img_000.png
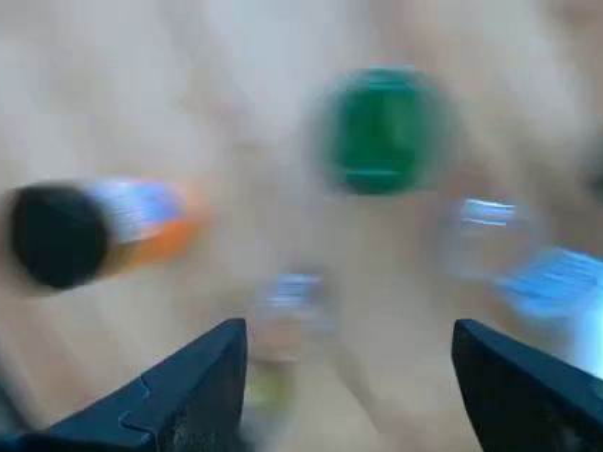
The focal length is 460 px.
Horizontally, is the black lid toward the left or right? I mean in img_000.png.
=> Left.
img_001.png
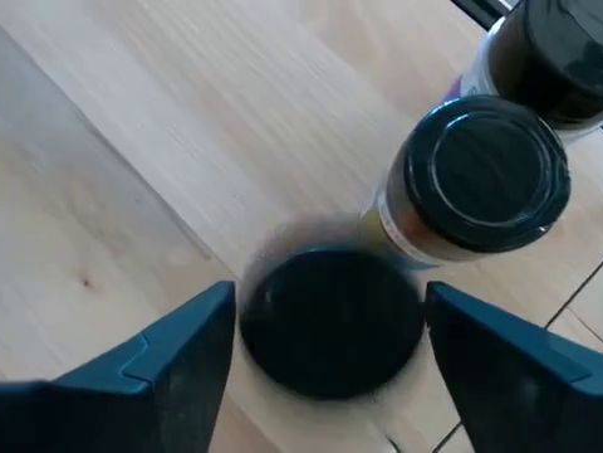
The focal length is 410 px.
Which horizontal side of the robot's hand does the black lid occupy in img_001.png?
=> Right.
